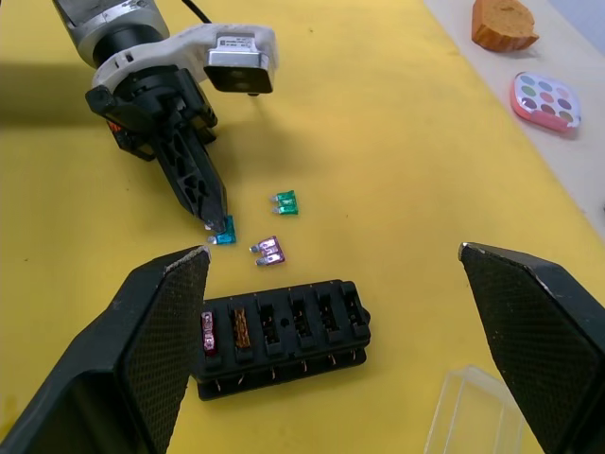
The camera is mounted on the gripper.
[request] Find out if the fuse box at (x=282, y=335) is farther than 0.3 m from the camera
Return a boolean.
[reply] False
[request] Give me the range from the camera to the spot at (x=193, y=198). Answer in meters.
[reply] 0.226
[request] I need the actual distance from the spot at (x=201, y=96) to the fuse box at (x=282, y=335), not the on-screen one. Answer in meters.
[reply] 0.144
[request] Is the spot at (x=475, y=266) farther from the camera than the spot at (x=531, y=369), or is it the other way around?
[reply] spot at (x=475, y=266)
